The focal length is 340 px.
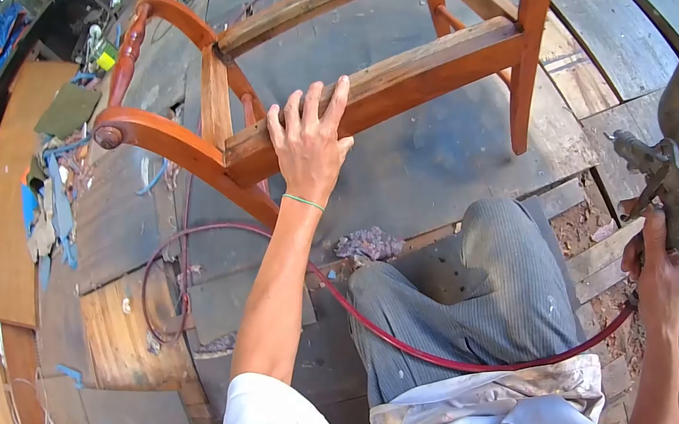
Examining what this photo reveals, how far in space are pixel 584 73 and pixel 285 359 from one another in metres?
1.05

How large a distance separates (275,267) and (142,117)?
0.778ft

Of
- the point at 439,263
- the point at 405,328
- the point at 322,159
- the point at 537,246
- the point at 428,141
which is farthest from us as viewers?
the point at 428,141

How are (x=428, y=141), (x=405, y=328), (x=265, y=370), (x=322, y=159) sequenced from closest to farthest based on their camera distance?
1. (x=265, y=370)
2. (x=322, y=159)
3. (x=405, y=328)
4. (x=428, y=141)

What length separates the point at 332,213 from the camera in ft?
2.79

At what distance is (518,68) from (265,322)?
1.708 feet

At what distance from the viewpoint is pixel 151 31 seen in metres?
1.69

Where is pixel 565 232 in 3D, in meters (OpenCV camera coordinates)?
(0.564, 0.065, 0.707)

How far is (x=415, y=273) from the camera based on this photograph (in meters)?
0.74

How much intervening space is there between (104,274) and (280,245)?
1220 millimetres

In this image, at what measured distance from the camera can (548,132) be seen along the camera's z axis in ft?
2.42

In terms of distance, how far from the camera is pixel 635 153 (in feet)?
0.71

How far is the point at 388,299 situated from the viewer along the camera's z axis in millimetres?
599

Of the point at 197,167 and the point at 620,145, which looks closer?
the point at 620,145

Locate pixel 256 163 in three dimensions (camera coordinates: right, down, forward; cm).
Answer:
(-11.4, -6.4, 44.3)

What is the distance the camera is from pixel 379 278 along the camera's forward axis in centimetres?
64.1

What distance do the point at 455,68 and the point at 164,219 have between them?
103.7 cm

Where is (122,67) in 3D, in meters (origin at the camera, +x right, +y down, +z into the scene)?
(-0.310, -0.186, 0.361)

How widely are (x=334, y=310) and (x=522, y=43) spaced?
0.68 meters

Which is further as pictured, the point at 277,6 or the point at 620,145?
the point at 277,6

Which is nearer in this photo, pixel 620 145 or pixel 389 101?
pixel 620 145

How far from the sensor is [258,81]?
1063mm

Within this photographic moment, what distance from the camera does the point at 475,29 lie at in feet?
1.30
